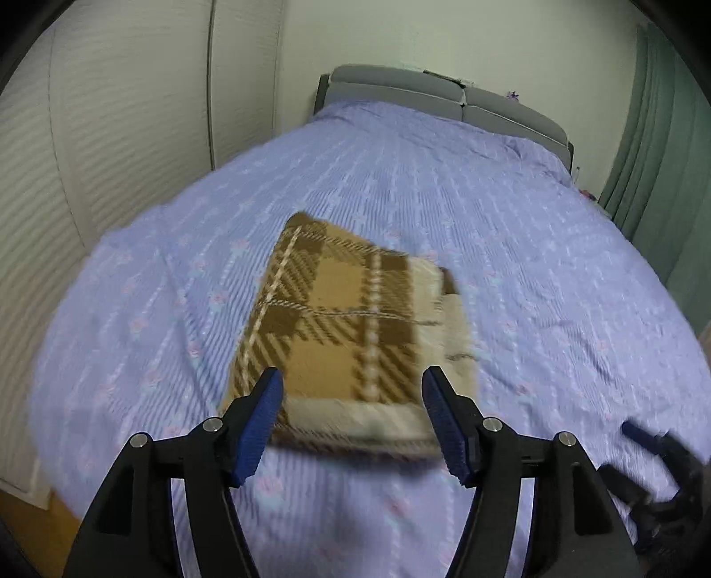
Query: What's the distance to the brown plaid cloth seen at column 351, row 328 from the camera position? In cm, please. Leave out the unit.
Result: 19
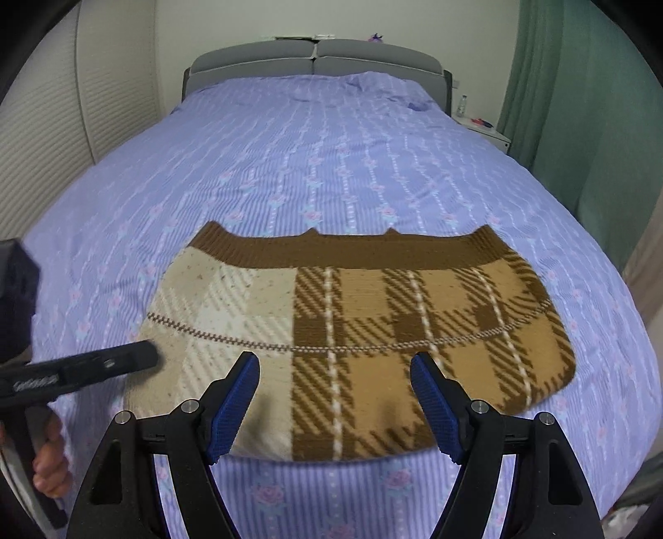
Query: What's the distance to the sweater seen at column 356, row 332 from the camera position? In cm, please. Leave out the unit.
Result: 20
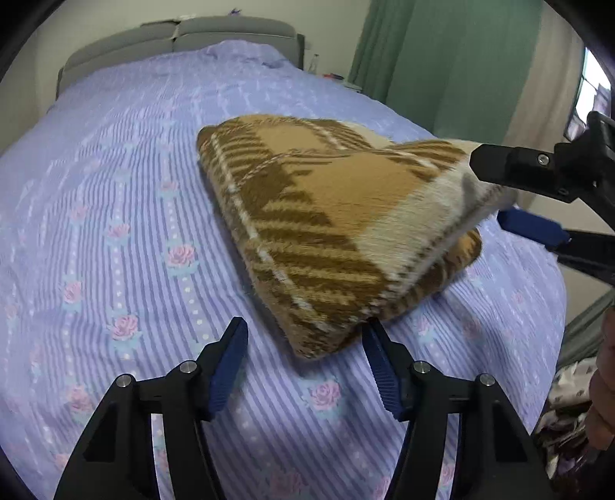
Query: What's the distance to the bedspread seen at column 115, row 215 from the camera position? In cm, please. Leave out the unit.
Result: 17
